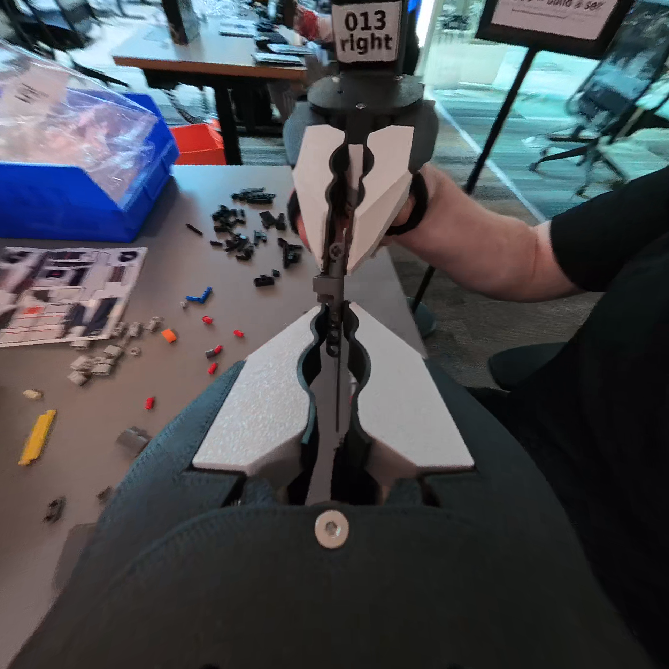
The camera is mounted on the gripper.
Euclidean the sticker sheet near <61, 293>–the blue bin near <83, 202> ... 10.5 centimetres
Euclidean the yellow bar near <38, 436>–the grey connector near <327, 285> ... 27.9 centimetres
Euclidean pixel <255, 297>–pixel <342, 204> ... 19.1 centimetres
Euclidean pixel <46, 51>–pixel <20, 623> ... 358.1 centimetres
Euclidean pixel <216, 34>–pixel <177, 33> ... 24.1 centimetres
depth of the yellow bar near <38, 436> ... 23.0 centimetres
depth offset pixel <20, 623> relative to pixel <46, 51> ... -192.6 centimetres
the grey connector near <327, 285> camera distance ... 13.2 centimetres
